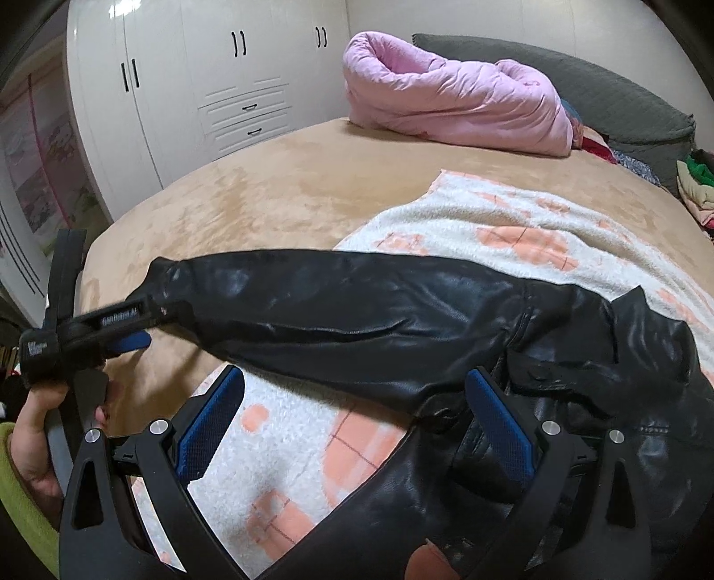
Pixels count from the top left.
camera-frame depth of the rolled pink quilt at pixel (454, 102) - 0.607 metres
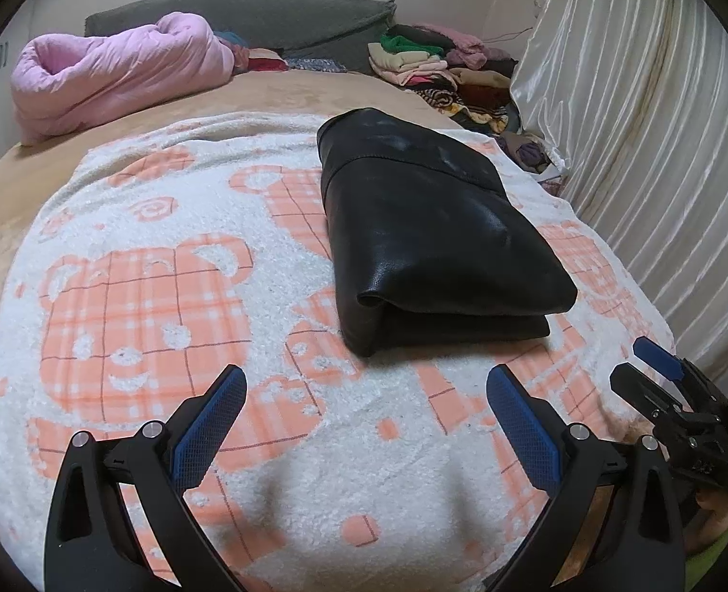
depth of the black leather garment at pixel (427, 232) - 0.207 metres
